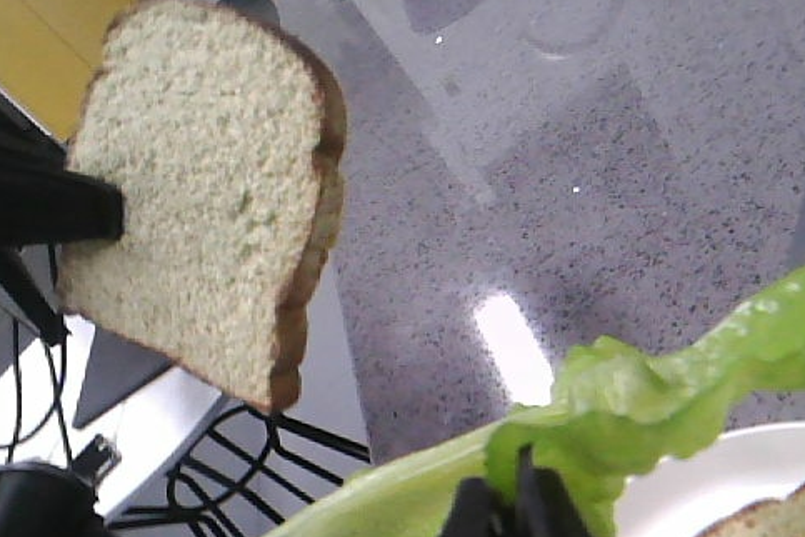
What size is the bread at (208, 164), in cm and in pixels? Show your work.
Actual span ≈ 12.7 cm
Opposite edges: (164, 352), (244, 18)
Apparent span = √((244 - 164)² + (352 - 18)²) = 343 px
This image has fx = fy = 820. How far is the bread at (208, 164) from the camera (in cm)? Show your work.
Depth = focal length × actual span / apparent span = 820 × 12.7 / 343 = 30.4 cm
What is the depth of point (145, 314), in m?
0.315
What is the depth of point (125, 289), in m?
0.316
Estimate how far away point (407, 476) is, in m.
0.143
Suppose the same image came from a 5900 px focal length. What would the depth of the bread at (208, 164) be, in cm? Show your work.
Depth = focal length × actual span / apparent span = 5900 × 12.7 / 343 = 218.5 cm
